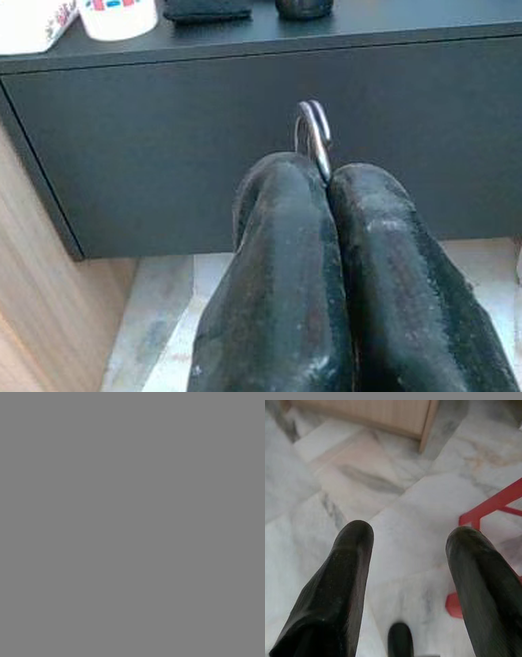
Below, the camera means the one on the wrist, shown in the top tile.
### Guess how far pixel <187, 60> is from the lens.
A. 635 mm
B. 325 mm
A.

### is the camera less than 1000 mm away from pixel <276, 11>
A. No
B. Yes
B.

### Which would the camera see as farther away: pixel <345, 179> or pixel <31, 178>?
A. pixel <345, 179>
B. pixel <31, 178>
B.

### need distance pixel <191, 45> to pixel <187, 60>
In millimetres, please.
18 mm

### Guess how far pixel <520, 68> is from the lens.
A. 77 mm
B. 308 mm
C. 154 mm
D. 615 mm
D.

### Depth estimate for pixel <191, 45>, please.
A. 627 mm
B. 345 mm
A.

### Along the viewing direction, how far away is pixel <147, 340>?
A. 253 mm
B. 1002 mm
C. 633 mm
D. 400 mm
B.

